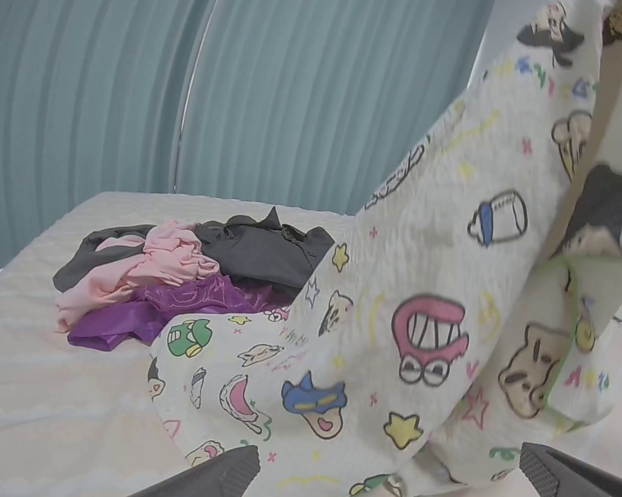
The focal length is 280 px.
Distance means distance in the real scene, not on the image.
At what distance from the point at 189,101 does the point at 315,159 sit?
725 millimetres

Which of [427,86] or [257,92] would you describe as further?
[427,86]

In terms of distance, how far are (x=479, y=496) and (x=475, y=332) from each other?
0.596 feet

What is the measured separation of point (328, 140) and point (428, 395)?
1665mm

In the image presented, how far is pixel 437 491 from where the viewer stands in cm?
14.4

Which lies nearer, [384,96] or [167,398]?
[167,398]

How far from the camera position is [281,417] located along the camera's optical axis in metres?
0.16

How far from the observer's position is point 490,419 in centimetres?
11.3

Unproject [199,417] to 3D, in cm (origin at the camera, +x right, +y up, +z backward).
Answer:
(-10.1, -13.3, -20.5)

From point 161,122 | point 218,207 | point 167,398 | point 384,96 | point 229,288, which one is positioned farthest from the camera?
point 384,96

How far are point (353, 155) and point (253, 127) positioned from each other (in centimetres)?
61.3

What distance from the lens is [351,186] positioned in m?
1.78

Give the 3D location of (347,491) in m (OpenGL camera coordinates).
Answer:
(0.014, -0.155, -0.137)

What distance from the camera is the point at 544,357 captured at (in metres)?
0.10

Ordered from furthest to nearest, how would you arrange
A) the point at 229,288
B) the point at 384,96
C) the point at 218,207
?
1. the point at 384,96
2. the point at 218,207
3. the point at 229,288

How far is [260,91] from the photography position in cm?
140.4

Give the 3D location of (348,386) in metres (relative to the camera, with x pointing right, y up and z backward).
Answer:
(0.018, -0.075, -0.141)

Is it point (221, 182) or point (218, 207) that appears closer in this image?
point (218, 207)

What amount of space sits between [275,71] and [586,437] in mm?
1751

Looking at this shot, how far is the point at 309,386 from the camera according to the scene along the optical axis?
0.15 meters

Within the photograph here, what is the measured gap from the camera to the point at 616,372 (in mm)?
337

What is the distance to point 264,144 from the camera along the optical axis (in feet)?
4.95

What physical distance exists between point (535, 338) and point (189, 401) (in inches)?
10.25
